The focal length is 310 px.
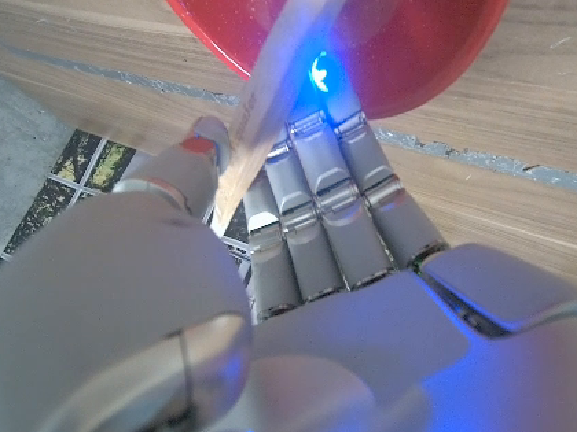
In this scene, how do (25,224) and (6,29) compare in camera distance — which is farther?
(25,224)

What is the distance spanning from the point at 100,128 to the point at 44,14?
14.59 inches

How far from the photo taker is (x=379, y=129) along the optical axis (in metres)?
0.27

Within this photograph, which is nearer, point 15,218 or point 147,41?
point 147,41

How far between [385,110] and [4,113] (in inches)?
35.45

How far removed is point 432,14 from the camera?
13.3cm

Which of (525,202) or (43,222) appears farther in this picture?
(43,222)

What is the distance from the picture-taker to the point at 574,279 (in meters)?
0.33

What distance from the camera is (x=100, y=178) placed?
789 mm

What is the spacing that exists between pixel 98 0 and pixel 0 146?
2.107 ft

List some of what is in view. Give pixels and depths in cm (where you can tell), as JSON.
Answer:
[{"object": "toothbrush handle", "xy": [279, 63]}, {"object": "bowl", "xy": [433, 39], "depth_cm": 13.4}]

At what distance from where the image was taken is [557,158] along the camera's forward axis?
0.20m

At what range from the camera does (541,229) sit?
10.92 inches

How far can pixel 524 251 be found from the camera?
32.6 cm

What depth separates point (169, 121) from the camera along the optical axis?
0.49 metres

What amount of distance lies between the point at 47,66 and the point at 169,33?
365 millimetres

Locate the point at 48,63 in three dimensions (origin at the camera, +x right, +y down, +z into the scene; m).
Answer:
(-0.367, -0.216, 0.518)

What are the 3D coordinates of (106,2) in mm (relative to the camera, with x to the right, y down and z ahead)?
(-165, -180, 303)
